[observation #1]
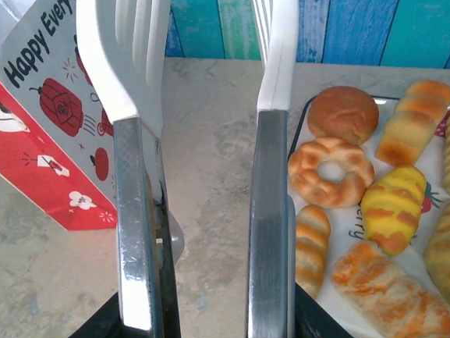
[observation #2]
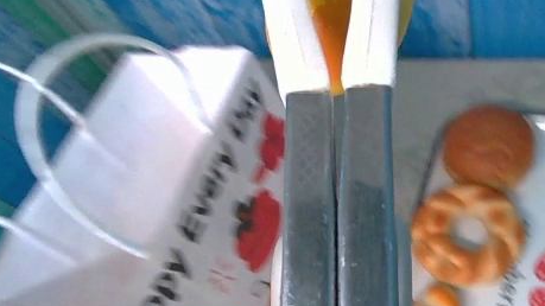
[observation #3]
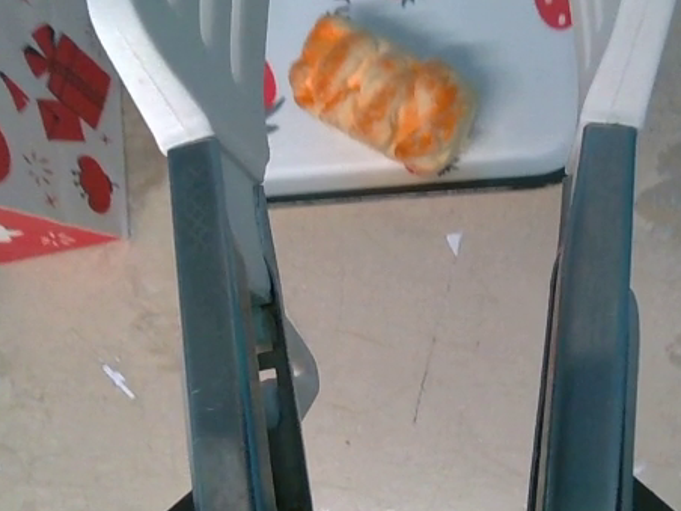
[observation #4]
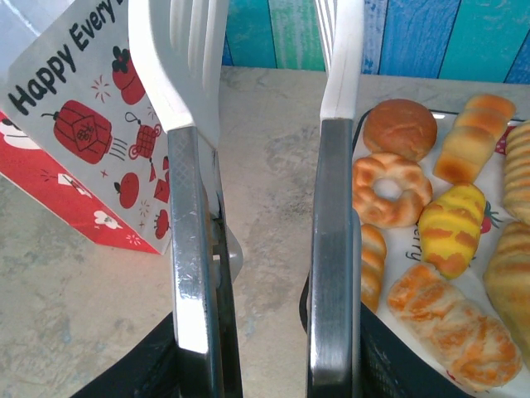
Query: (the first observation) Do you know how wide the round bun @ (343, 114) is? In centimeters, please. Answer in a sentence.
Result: A grasp on the round bun @ (343, 114) requires a jaw opening of about 9.1 centimeters.
